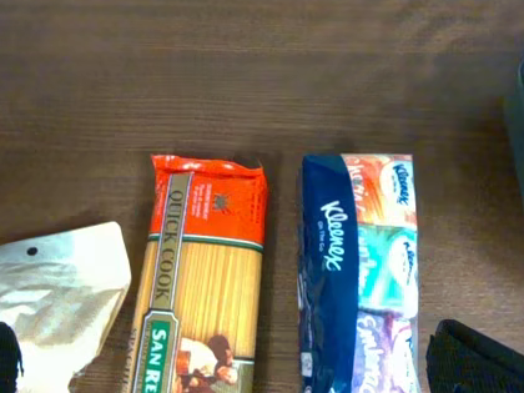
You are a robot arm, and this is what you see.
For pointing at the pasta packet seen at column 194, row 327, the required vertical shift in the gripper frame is down.
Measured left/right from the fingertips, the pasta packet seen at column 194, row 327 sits 2.6 cm to the left.
